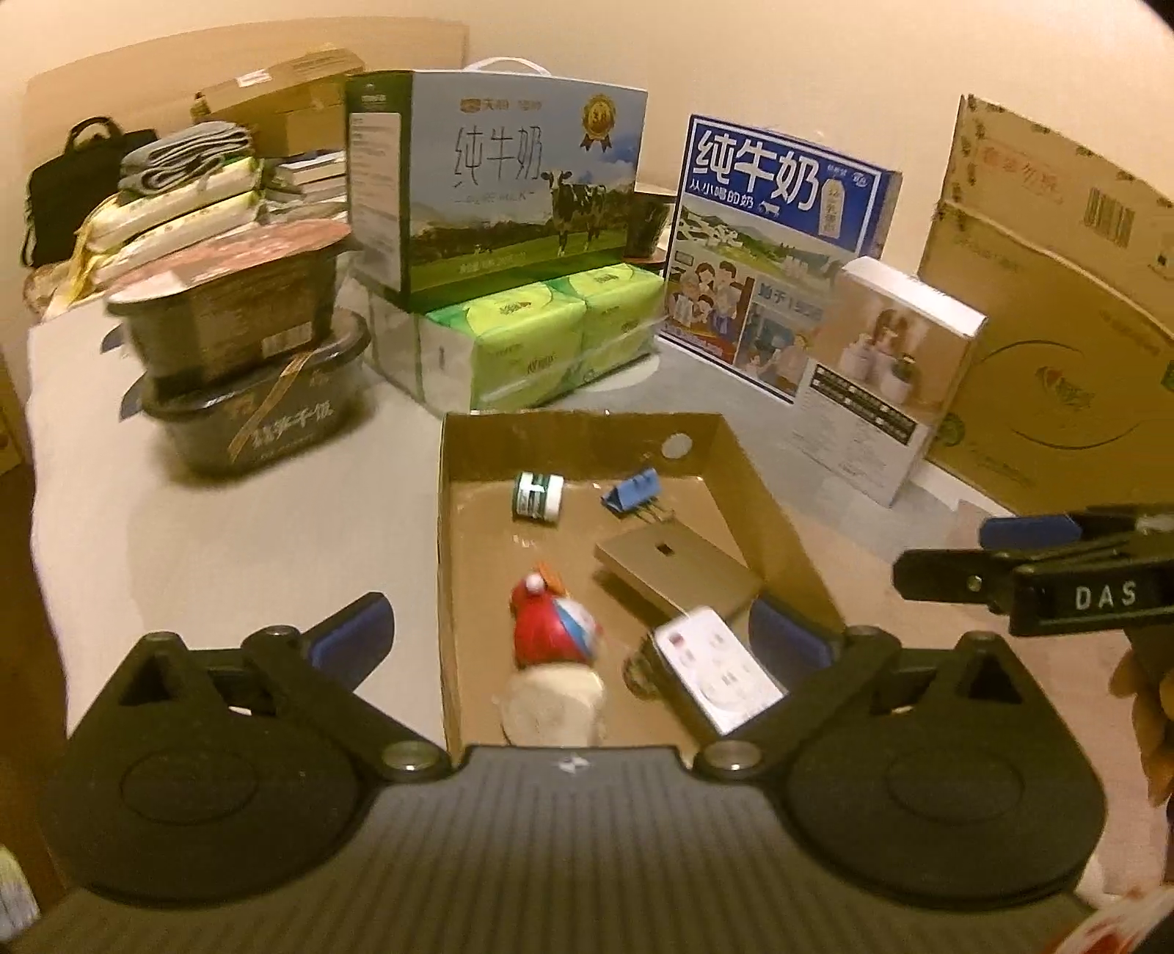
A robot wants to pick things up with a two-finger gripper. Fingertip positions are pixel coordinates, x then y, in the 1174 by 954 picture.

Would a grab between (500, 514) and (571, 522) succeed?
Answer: Yes

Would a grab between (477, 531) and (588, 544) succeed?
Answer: No

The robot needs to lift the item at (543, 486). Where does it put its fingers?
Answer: [[484, 504], [589, 517]]

